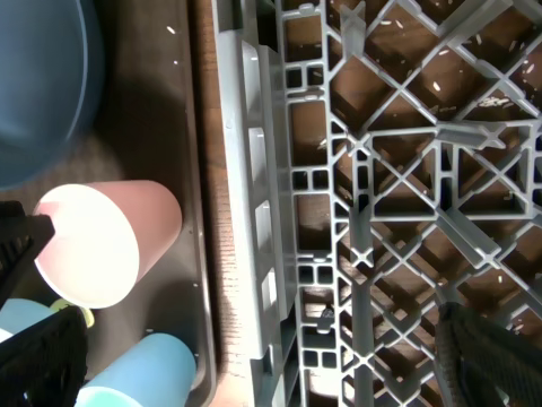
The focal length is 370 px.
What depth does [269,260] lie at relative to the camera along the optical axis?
0.199 metres

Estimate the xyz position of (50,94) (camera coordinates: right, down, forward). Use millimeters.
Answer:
(-178, -88, 285)

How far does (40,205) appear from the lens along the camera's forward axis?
0.211 meters

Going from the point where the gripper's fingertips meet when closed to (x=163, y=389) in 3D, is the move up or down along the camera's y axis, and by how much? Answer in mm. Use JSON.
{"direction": "down", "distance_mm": 98}

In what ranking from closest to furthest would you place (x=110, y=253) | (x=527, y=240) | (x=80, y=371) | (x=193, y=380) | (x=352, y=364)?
1. (x=80, y=371)
2. (x=110, y=253)
3. (x=527, y=240)
4. (x=352, y=364)
5. (x=193, y=380)

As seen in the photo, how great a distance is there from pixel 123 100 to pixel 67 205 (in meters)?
0.106

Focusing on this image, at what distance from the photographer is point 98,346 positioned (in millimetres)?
334

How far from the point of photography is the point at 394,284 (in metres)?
0.266

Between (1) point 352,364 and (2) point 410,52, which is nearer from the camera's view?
(2) point 410,52

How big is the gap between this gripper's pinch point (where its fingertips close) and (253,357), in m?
0.103

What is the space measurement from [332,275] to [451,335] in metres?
0.170

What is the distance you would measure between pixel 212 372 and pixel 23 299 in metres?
0.199

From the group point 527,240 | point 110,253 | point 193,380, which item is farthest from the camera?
point 193,380

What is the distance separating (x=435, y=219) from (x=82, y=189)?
0.212 meters

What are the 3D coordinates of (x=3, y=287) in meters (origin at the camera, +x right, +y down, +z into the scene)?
(-0.142, 0.045, 0.187)

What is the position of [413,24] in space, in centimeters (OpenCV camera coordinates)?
(8.5, -10.7, 22.1)

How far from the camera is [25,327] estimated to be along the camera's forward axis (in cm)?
28.6

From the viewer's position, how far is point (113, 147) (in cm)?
28.6

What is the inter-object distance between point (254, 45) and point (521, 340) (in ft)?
0.527

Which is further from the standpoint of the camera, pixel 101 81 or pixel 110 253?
pixel 101 81

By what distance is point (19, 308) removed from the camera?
307mm

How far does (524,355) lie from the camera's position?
69 millimetres

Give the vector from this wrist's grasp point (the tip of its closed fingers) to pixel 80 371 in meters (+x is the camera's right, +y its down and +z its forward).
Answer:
(-0.044, 0.009, -0.003)

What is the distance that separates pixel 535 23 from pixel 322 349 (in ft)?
0.791

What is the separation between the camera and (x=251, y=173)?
0.174 m

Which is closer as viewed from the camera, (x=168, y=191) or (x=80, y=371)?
(x=80, y=371)

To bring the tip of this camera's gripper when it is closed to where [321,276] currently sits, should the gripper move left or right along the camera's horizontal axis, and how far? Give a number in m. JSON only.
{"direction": "right", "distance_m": 0.040}
